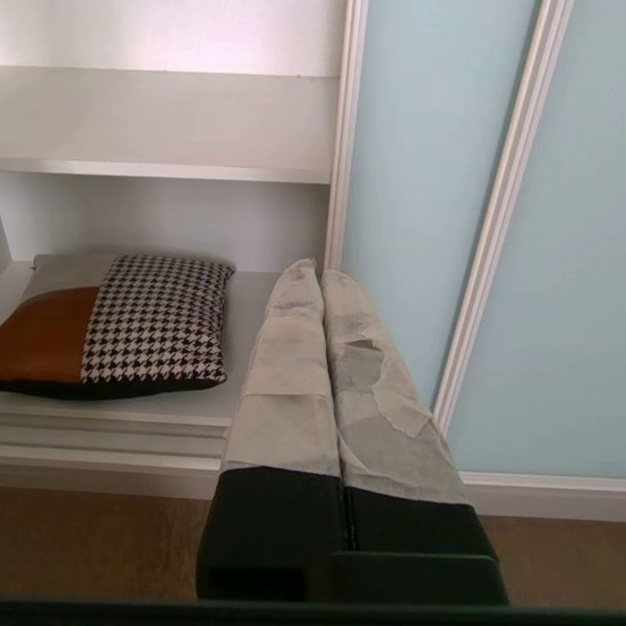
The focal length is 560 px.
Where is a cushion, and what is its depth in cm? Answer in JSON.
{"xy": [109, 331], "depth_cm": 96.8}
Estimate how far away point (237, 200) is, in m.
1.26
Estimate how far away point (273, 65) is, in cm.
107.0
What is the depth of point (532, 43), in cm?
52.8
